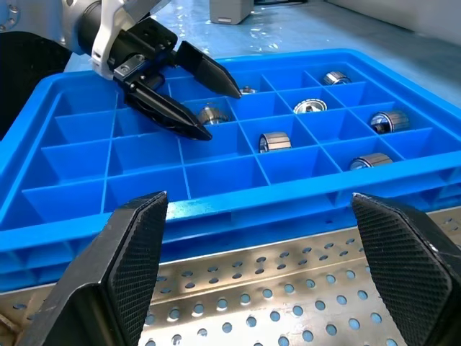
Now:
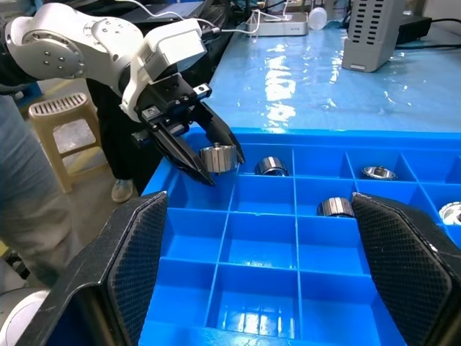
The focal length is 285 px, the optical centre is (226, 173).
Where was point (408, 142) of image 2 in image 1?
[265, 62]
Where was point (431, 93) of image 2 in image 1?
[286, 36]
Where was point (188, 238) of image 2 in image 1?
[77, 176]
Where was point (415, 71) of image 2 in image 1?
[274, 21]
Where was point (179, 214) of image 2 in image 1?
[61, 152]
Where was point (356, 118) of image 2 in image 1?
hidden
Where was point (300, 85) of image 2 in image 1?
hidden
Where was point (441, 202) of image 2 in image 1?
[295, 103]
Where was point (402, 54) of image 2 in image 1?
[261, 8]
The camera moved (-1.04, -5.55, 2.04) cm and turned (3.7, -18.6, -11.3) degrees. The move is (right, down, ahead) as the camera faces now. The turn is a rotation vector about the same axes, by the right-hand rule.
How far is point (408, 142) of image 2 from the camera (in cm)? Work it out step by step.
Same point in image 1: (265, 62)
Lens distortion: small
Corrected for the turn = (265, 62) rotated by (-3.7, 18.6, 11.3) degrees = (387, 91)
Disparity in y = 91 − 142 = -51 px
Pixels from centre = 91 − 173 = -82 px
Depth = (focal length × move down − pixels from centre × move ahead) ÷ disparity = (285 × (-5.55) − (-82) × 2.04) ÷ (-51) = (-1581.75 − (-167.28)) ÷ (-51) = -1414.47 ÷ (-51) = 27.7 cm
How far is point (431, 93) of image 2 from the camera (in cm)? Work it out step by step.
Same point in image 1: (286, 36)
Lens distortion: small
Corrected for the turn = (286, 36) rotated by (-3.7, 18.6, 11.3) degrees = (419, 65)
Disparity in y = 65 − 93 = -28 px
Pixels from centre = 65 − 173 = -108 px
Depth = (focal length × move down − pixels from centre × move ahead) ÷ disparity = (285 × (-5.55) − (-108) × 2.04) ÷ (-28) = (-1581.75 − (-220.32)) ÷ (-28) = -1361.43 ÷ (-28) = 48.6 cm
